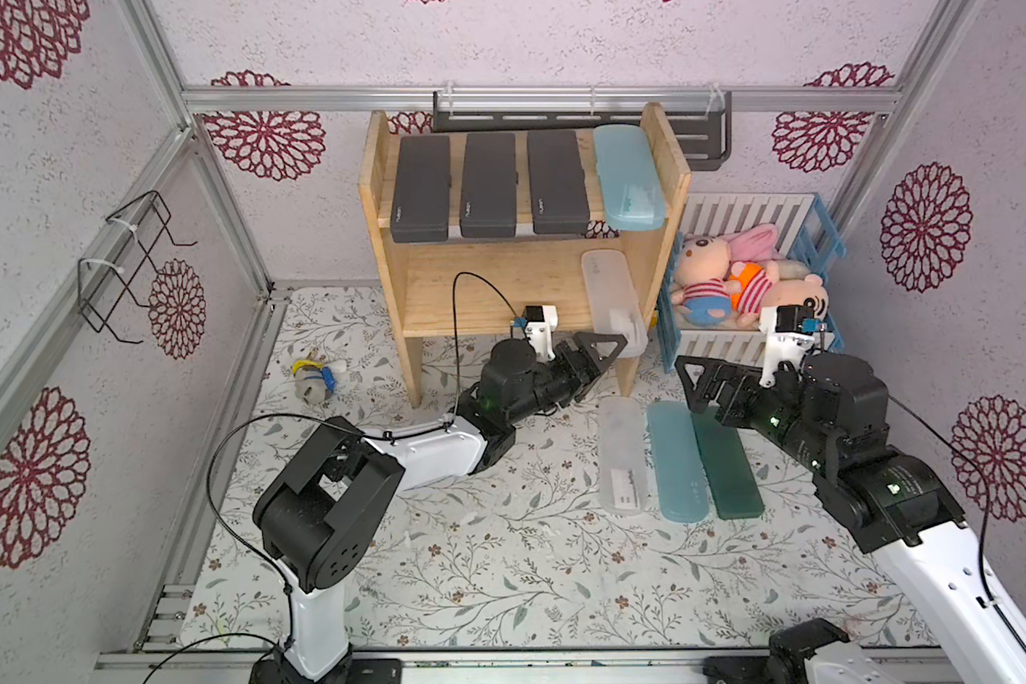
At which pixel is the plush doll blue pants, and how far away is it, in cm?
(704, 296), 106.7 cm
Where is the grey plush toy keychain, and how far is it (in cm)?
(315, 382), 101.8 cm
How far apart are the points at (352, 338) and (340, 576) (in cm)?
69.0
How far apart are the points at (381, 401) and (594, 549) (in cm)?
45.5
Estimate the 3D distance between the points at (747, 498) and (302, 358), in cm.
84.3
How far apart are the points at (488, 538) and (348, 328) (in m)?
0.523
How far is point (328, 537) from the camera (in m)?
0.493
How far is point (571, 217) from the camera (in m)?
0.683
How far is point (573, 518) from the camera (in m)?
0.910
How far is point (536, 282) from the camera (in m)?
0.946
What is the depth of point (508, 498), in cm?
93.1
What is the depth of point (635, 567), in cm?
86.3
